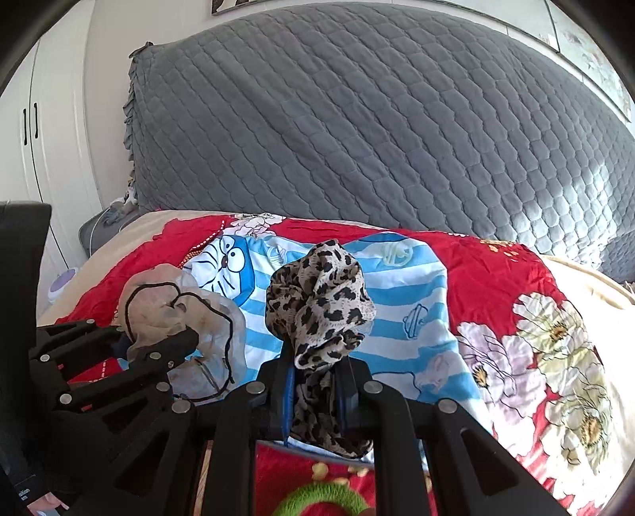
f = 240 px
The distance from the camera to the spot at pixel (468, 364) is 8 in.
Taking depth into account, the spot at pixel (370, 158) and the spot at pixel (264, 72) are 12 in apart.
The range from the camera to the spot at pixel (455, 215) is 18 in.
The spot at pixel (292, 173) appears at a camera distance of 19 in.
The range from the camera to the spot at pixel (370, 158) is 17 in.
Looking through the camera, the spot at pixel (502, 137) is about 13 in away.
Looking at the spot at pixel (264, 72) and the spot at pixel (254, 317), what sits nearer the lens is the spot at pixel (254, 317).
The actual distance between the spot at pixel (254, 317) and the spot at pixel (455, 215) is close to 18 in.
